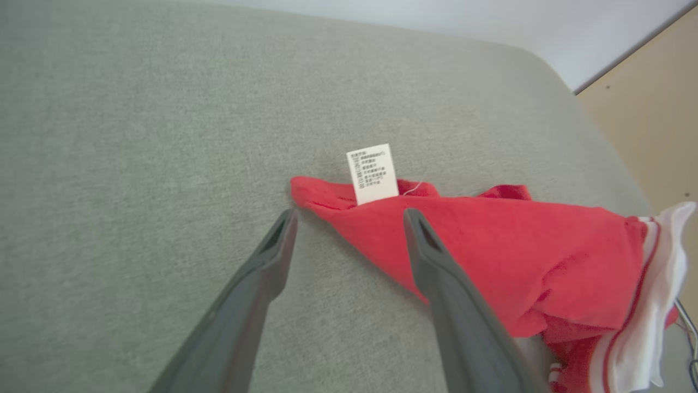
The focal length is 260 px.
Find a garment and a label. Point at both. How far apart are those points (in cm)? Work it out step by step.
Garment: pixel (556, 258), depth ≈ 14.2 cm
Label: pixel (372, 168), depth ≈ 14.8 cm
Difference in the image plane ≈ 11.3 cm
Depth difference = 14.8 − 14.2 = 0.6 cm
Total distance = √(difference in the image plane² + depth difference²) = √(11.3² + 0.6²) = 11.3 cm
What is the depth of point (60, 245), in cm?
12.0
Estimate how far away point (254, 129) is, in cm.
18.2
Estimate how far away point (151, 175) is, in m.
0.147
